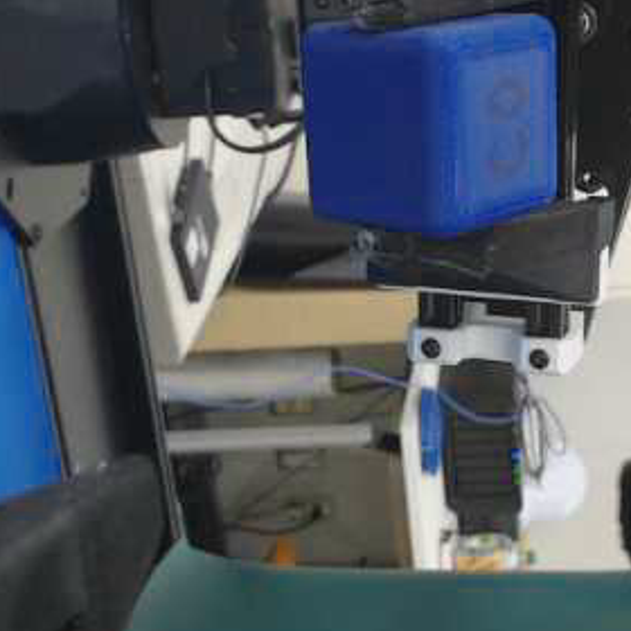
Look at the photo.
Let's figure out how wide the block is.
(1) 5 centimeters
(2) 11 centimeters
(1)
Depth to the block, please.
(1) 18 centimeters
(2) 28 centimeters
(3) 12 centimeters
(2)
